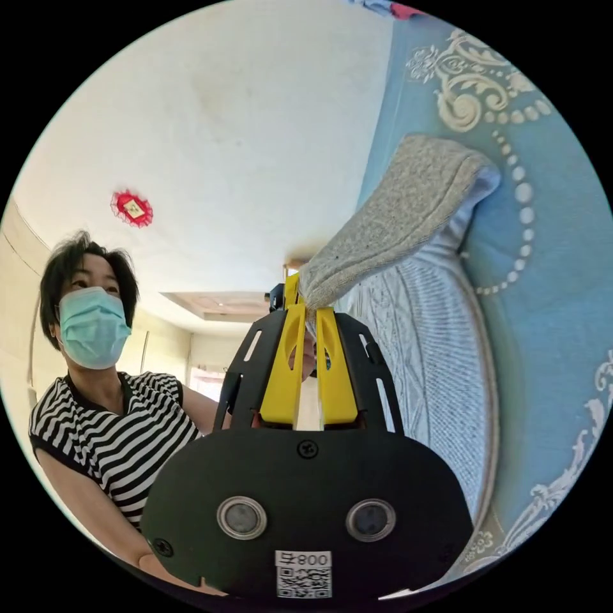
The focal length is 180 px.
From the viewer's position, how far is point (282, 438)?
0.047m

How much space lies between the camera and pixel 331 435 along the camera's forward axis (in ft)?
0.156

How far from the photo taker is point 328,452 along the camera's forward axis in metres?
0.043

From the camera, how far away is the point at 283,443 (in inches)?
1.78

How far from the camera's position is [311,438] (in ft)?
0.154
